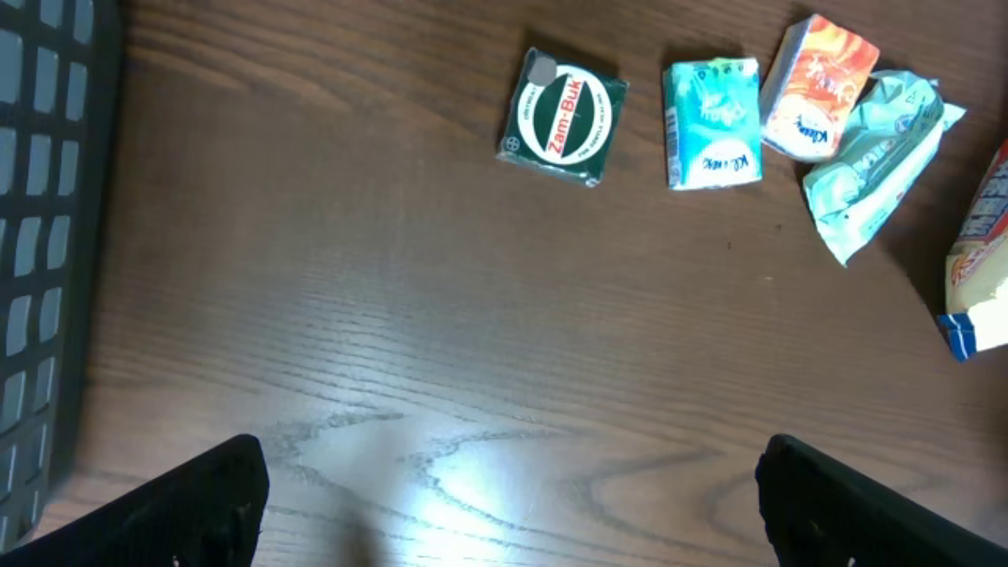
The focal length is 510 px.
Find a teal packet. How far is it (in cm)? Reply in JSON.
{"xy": [712, 87], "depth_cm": 30.0}
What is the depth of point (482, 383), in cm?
33.7
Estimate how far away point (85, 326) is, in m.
0.298
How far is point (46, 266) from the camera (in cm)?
24.2
